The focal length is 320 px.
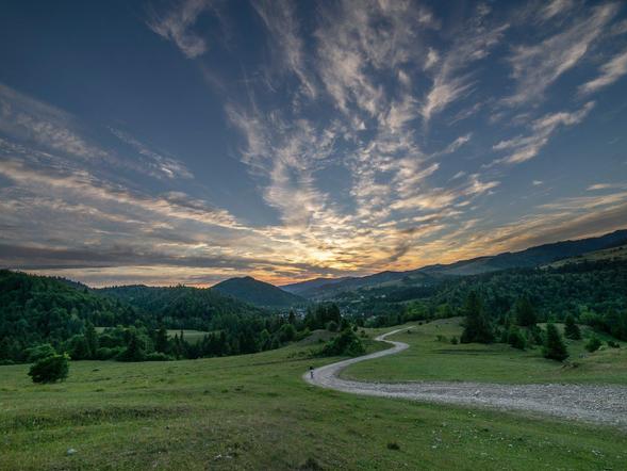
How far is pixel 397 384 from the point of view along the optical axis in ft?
127

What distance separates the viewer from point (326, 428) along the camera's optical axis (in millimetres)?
18648

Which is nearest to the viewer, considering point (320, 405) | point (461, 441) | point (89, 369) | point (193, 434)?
point (193, 434)

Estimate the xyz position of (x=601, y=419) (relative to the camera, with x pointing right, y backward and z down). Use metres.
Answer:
(20.28, -21.83, 13.07)

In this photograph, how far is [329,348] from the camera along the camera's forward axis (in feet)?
228

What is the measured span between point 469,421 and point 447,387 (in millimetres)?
14262

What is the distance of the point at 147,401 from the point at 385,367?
3714 centimetres

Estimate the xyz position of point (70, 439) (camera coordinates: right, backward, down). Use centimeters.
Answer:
(-1073, -1415, 914)

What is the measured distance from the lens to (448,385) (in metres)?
36.9

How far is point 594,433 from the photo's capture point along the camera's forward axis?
64.1 feet

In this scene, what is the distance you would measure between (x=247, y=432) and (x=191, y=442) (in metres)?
2.85

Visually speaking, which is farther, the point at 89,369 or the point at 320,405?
the point at 89,369

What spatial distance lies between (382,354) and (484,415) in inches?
1741

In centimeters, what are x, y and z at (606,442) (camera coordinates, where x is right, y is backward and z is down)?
(1678, -1779, 1200)

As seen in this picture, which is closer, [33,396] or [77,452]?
[77,452]

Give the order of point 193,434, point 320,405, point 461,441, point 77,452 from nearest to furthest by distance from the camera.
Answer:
1. point 77,452
2. point 193,434
3. point 461,441
4. point 320,405

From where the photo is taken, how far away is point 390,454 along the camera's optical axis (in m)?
15.7

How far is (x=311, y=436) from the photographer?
16777mm

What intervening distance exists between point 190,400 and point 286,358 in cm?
4107

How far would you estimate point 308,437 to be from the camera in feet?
54.0

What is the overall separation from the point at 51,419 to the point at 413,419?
22.0 meters

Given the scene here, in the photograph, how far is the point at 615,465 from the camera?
1466 cm

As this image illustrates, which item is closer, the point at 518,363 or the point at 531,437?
the point at 531,437
